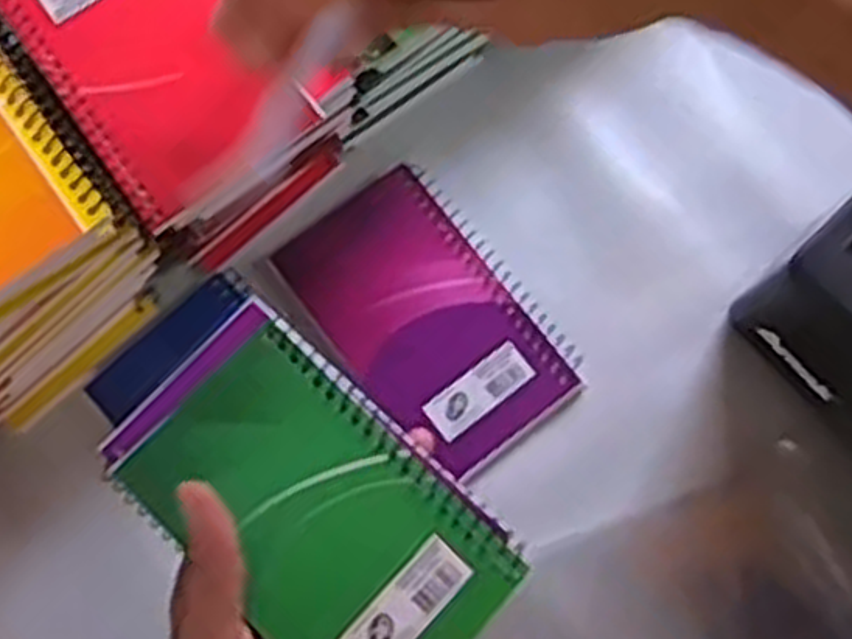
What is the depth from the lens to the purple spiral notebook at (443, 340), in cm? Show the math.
Edges: (331, 210), (524, 434)
Real size parallel to the image plane ≈ 13.5 cm
Size in the image = √((524 - 331)² + (434 - 210)²) = 296 px
Focal length ≈ 1160 px
Depth = focal length × real size / size in the image = 1160 × 13.5 / 296 = 52.9 cm
